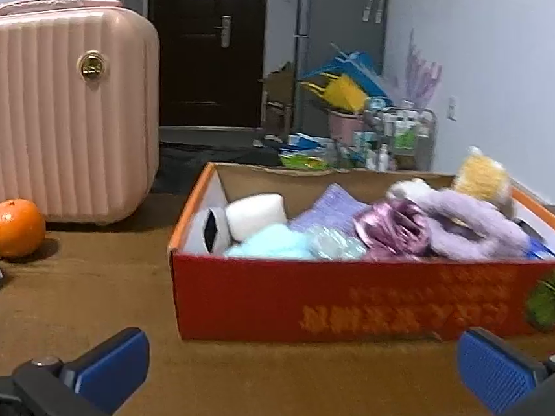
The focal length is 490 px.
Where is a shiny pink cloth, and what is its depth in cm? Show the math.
Location: (392, 229)
Edge pixels: (355, 230), (428, 227)
Apparent size = √((428 - 355)² + (230 - 227)²) = 73 px
Physical size ≈ 6.4 cm
Depth = focal length · physical size / apparent size = 490 · 6.4 / 73 = 43.0 cm
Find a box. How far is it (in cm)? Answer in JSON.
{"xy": [227, 299], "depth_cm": 31.9}
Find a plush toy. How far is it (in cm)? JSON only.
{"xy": [468, 229], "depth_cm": 41.2}
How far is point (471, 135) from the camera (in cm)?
172.9
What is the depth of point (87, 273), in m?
0.412
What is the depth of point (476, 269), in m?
0.321
